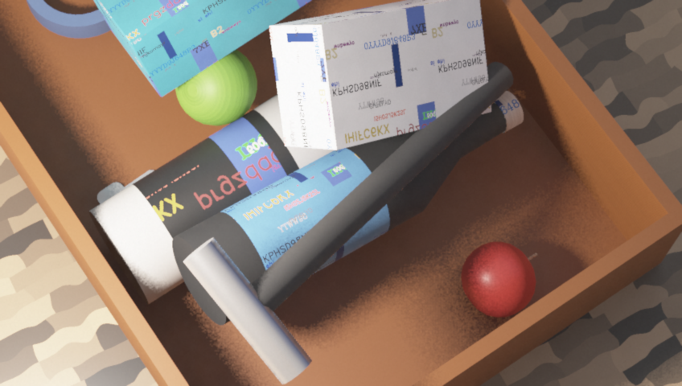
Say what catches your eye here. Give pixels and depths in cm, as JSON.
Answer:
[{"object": "hammer", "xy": [328, 236], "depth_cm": 122.7}]

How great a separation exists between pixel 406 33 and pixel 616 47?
0.878 feet

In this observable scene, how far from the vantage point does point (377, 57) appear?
4.186 feet

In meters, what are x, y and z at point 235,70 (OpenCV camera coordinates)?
(-0.084, -0.097, 1.351)

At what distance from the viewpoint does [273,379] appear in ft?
4.521

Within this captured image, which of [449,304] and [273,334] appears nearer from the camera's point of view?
[273,334]

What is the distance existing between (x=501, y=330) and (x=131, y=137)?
14.68 inches

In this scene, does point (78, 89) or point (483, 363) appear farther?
point (78, 89)

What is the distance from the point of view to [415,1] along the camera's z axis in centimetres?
135.2

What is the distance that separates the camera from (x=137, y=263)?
4.342ft

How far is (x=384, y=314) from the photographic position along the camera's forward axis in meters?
1.397

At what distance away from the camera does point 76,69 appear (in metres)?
1.463

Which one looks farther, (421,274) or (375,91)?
(421,274)

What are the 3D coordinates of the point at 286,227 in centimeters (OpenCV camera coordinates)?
(-4.0, 2.5, 127.6)

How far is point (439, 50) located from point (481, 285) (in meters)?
0.189

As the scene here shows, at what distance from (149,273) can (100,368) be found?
0.345 feet

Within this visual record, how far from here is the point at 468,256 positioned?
4.504 feet

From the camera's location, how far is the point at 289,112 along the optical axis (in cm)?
129.3
